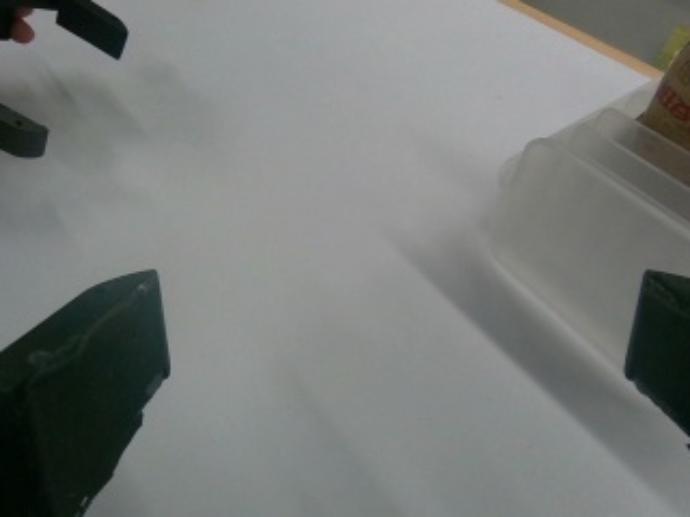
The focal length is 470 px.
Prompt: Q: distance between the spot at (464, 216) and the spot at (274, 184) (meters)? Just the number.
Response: 0.118

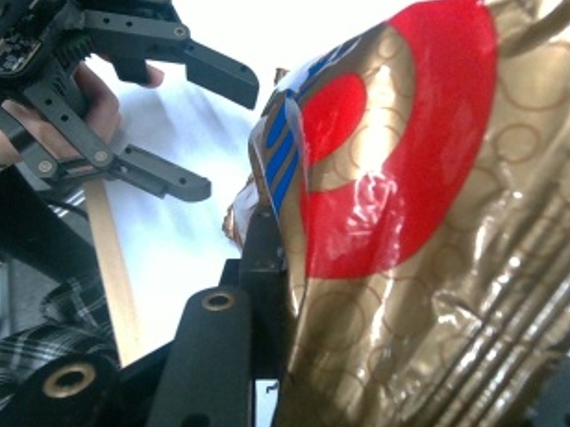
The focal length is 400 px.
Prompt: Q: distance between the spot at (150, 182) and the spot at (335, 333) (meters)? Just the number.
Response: 0.141

